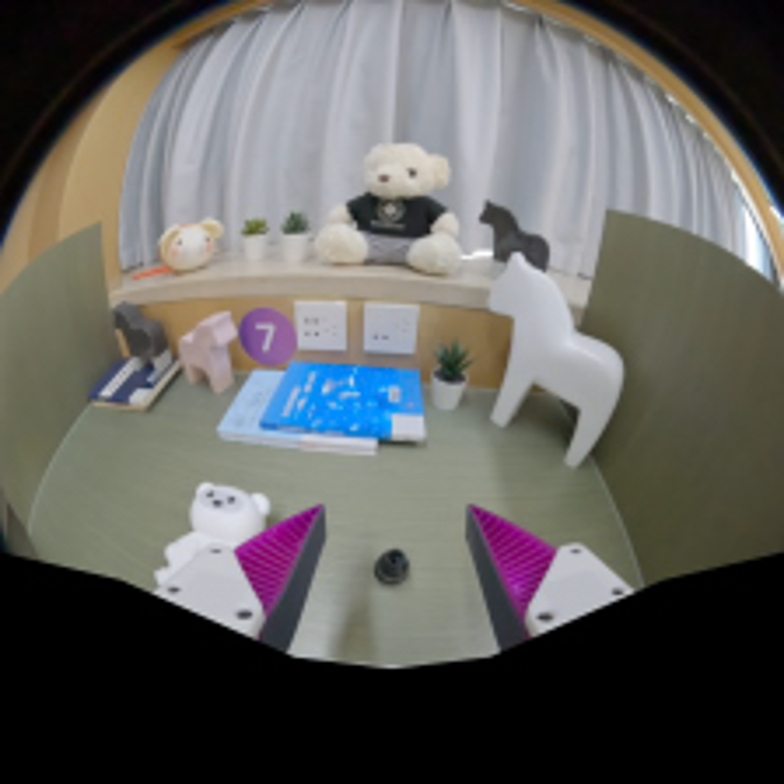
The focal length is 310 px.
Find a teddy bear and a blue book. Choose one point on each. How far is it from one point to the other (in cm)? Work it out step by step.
Teddy bear: at (397, 222), depth: about 46.6 cm
Blue book: at (386, 404), depth: about 46.0 cm
Gap in the image plane: about 30.7 cm
Depth gap = 46.6 - 46.0 = 0.6 cm
Total distance = sqrt(gap in the image plane^2 + depth gap^2) = sqrt(30.7^2 + 0.6^2) = 30.7 cm
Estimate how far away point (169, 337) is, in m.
0.508
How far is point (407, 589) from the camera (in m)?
0.262
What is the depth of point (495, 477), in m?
0.390
